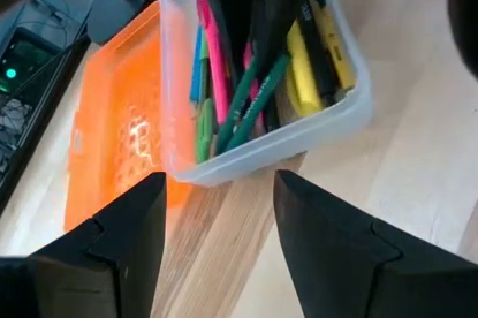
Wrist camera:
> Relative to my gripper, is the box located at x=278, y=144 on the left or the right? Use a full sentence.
The box located at x=278, y=144 is positioned to the gripper's right.
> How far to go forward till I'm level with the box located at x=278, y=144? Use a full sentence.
Ignoring sideways offset, the box located at x=278, y=144 is ahead of the fingertips along the gripper's axis by 9.3 centimetres.
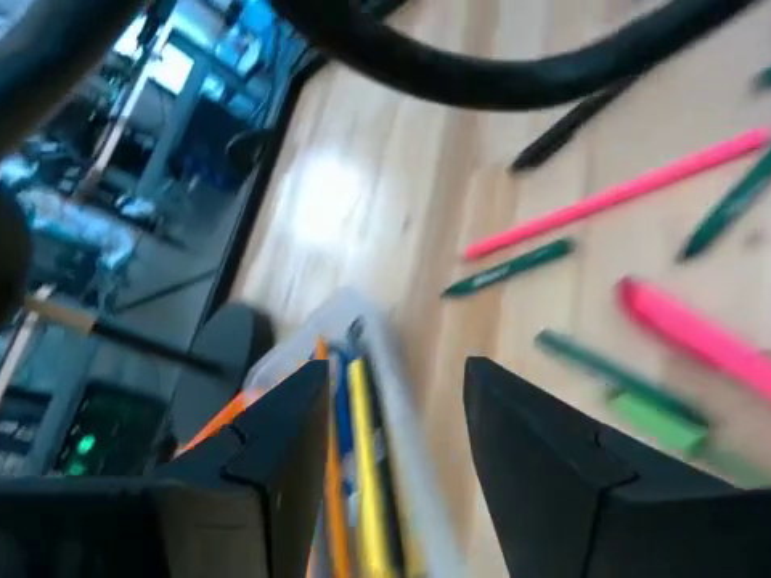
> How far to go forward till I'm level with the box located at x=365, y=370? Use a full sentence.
Ignoring sideways offset, the box located at x=365, y=370 is ahead of the fingertips along the gripper's axis by 20.5 centimetres.
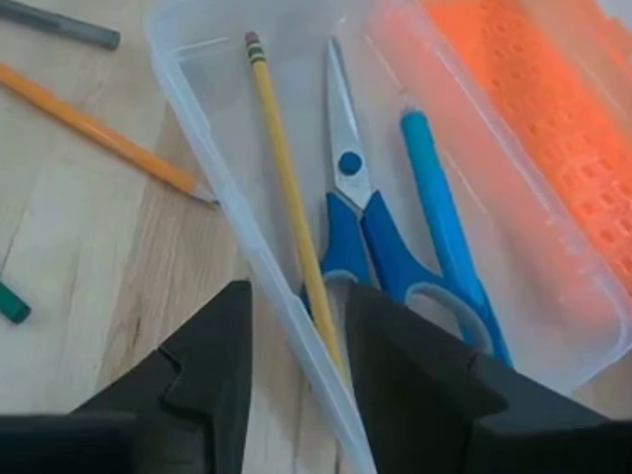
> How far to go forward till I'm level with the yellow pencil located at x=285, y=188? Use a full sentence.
Ignoring sideways offset, the yellow pencil located at x=285, y=188 is ahead of the fingertips along the gripper's axis by 12.9 centimetres.
